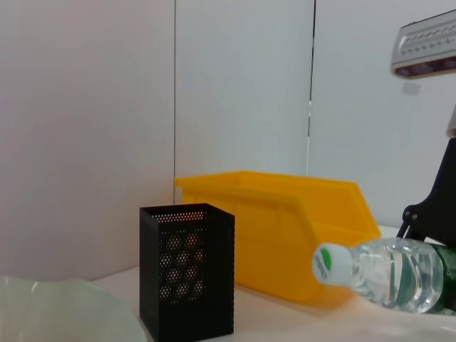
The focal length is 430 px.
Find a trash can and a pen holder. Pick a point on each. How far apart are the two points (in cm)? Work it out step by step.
Trash can: pixel (285, 242), depth ≈ 44.9 cm
Pen holder: pixel (187, 278), depth ≈ 36.9 cm
Offset across the image ≈ 9.6 cm
Depth offset = 44.9 - 36.9 = 8.0 cm
Straight-line distance = sqrt(offset across the image^2 + depth offset^2) = sqrt(9.6^2 + 8.0^2) = 12.5 cm
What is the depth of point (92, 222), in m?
0.502
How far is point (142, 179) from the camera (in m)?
0.559
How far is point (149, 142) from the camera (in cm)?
56.3
